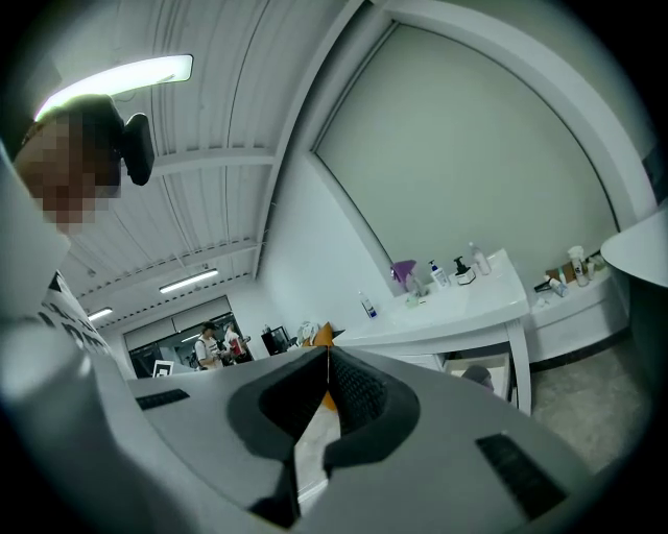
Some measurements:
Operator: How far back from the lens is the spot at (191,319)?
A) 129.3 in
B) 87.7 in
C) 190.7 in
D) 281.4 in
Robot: A)
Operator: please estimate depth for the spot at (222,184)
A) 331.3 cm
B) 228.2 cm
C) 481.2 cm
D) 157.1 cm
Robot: D)
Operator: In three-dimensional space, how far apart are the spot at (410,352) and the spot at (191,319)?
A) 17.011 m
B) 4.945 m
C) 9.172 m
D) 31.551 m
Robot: B)
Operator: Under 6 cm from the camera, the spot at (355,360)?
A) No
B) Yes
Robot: A)
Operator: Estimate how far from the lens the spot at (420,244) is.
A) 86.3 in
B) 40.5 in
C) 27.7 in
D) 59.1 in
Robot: B)
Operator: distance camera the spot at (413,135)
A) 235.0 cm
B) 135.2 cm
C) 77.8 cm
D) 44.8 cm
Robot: C)
